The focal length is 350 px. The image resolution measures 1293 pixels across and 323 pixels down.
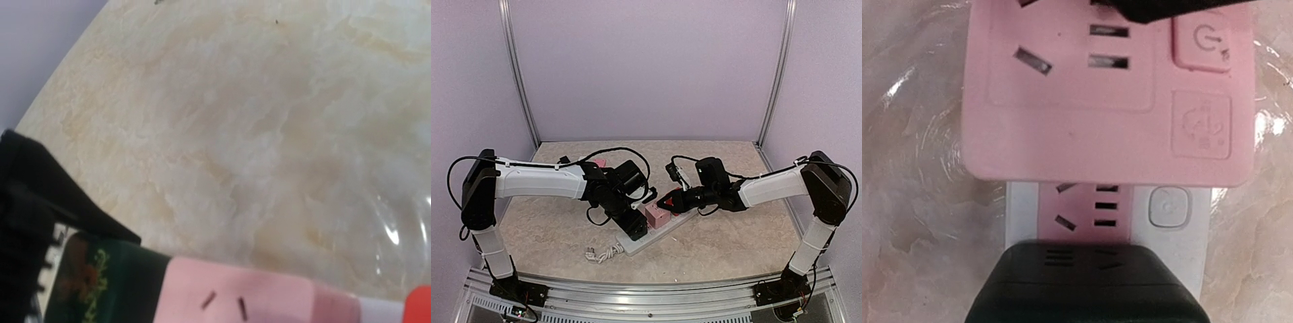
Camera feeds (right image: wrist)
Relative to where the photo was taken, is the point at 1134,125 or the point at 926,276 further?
the point at 926,276

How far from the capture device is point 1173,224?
0.382ft

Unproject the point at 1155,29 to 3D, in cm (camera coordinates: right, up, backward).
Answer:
(1.5, 2.5, -6.2)

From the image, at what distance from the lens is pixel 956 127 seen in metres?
0.148

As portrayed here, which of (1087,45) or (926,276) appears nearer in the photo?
(1087,45)

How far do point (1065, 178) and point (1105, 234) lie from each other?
0.057 m

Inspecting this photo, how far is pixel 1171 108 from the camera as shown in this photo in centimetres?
6.3

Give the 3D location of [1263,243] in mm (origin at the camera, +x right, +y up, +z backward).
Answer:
(97, -42, -159)

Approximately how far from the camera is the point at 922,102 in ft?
0.481

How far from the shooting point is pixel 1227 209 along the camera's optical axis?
0.515 ft

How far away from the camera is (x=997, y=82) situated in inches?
2.39

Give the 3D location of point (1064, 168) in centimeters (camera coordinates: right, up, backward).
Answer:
(-0.2, -0.1, -6.2)

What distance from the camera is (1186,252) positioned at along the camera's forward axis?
0.396ft

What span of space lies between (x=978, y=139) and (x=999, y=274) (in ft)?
0.125

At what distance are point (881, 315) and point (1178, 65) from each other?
0.177 metres

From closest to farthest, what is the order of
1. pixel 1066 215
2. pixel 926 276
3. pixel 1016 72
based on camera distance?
1. pixel 1016 72
2. pixel 1066 215
3. pixel 926 276

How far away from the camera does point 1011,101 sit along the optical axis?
6.1cm

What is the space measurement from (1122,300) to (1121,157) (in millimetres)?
31

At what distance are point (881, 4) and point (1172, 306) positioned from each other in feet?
0.588

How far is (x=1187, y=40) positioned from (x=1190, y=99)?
1.1 centimetres

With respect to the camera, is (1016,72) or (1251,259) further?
(1251,259)

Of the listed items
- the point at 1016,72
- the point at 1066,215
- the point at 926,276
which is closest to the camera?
the point at 1016,72

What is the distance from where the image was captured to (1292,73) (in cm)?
15.9
